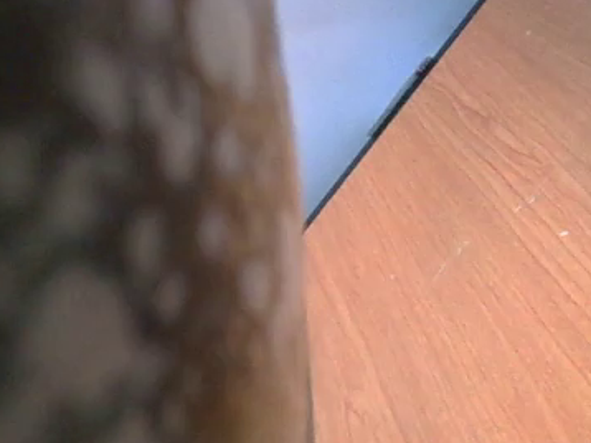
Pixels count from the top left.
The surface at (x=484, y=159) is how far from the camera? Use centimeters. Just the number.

45.4

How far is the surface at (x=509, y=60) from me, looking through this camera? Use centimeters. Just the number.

47.4

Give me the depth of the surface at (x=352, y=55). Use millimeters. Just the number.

614

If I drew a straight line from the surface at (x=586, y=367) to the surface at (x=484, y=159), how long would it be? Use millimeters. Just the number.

168

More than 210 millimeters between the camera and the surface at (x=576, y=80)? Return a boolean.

True

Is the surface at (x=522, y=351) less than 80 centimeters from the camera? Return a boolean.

True

